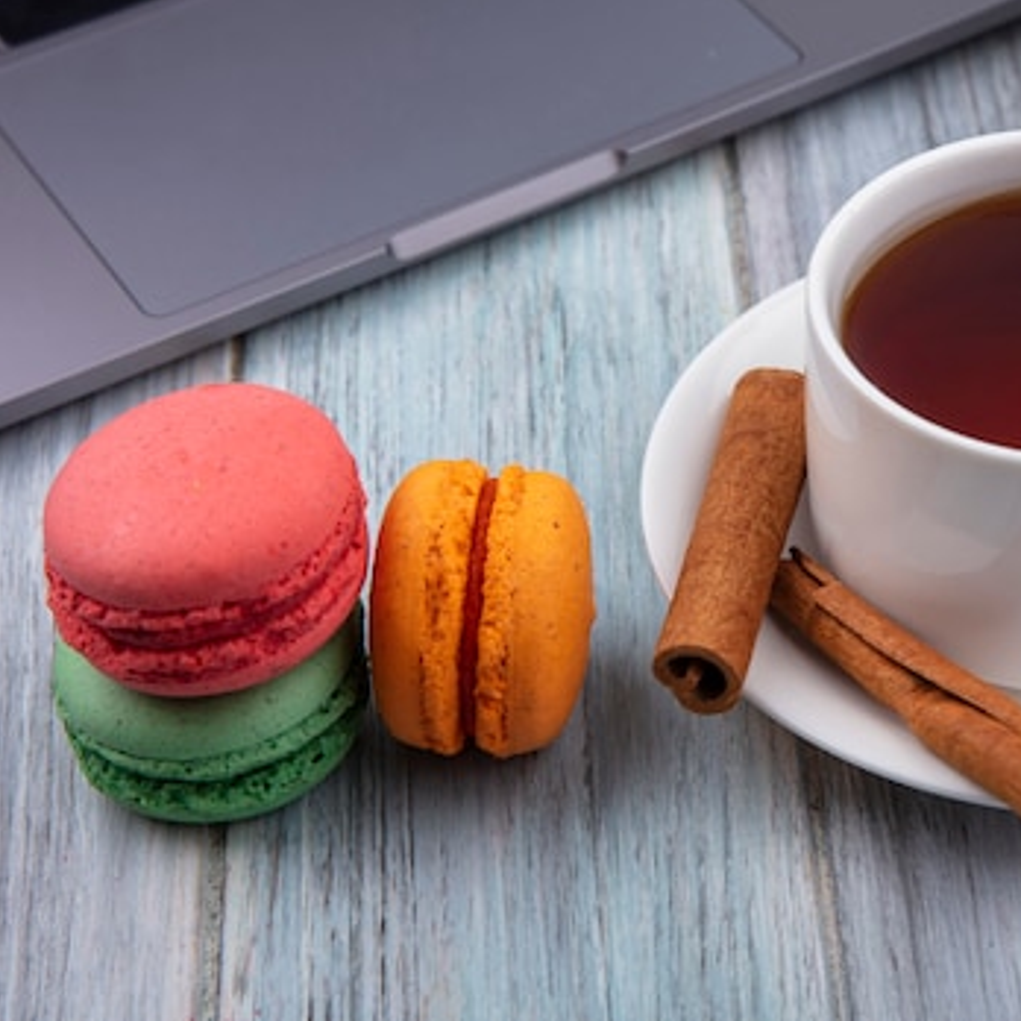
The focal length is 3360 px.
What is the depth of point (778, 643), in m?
0.555
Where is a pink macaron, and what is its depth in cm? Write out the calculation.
Pixel: (206, 541)
Opposite edges: (57, 626), (350, 456)
Size in pixels = sqrt((350 - 57)^2 + (626 - 456)^2) = 339 px
Actual size ≈ 5.2 cm
Distance from the camera = focal length * actual size / size in pixels = 3360 * 5.2 / 339 = 51.5 cm
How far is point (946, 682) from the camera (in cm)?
53.5
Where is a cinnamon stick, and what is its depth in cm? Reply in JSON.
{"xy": [949, 705], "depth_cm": 53.3}
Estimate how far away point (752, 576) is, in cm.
54.6
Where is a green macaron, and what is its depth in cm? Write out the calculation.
Pixel: (215, 734)
Opposite edges: (71, 746), (359, 723)
Size in pixels = sqrt((359 - 71)^2 + (746 - 723)^2) = 289 px
Actual size ≈ 4.6 cm
Distance from the camera = focal length * actual size / size in pixels = 3360 * 4.6 / 289 = 53.5 cm
